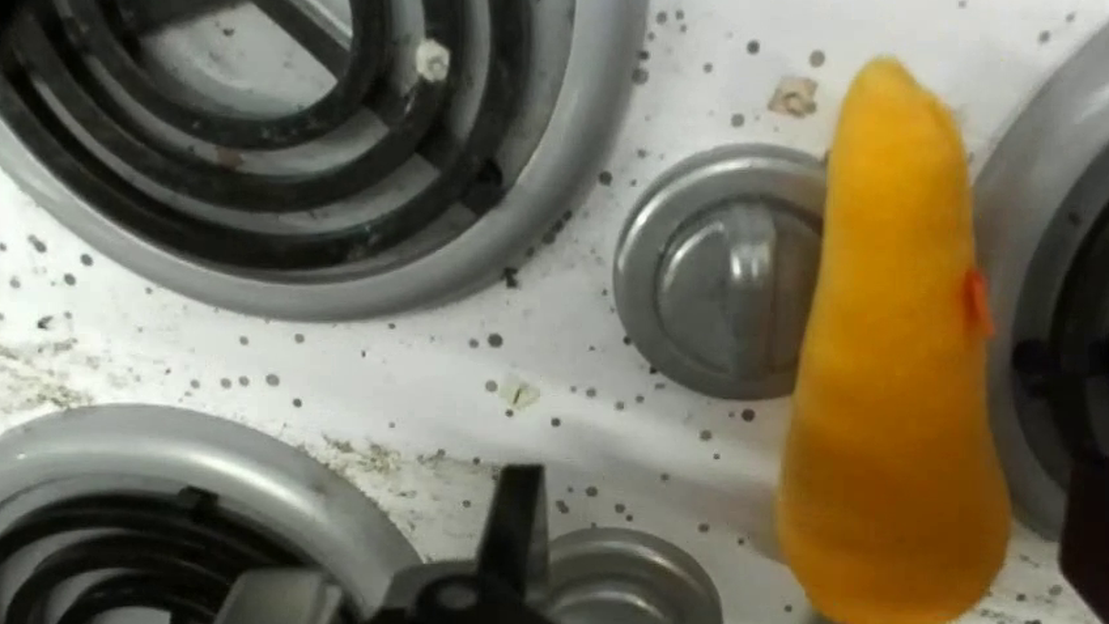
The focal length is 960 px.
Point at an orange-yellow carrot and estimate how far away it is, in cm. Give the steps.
Position in the image: (895, 373)
Edges: (794, 386), (986, 384)
Size in the image = sqrt((986 - 794)**2 + (386 - 384)**2) = 192 px
Physical size ~ 3.3 cm
Distance = focal length * physical size / size in the image = 960 * 3.3 / 192 = 16.5 cm
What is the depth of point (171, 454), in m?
0.22
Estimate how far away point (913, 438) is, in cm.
16.3
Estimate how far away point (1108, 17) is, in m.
0.17
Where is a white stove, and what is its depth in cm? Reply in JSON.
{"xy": [436, 373], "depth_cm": 21.1}
